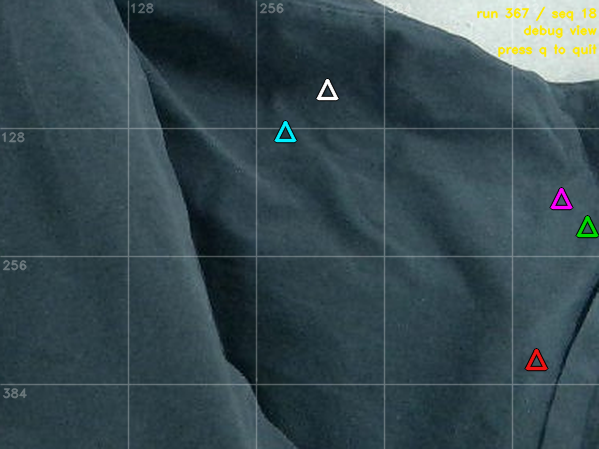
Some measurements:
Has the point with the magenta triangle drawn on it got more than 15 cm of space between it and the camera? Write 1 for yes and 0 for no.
1
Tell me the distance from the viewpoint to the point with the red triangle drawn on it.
30.3 cm
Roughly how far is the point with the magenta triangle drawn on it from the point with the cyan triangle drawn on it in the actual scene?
12.3 cm
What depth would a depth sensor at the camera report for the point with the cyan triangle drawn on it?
30.6 cm
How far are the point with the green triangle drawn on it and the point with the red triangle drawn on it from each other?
6.4 cm
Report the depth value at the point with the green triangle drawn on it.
32.5 cm
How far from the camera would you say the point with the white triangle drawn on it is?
31.1 cm
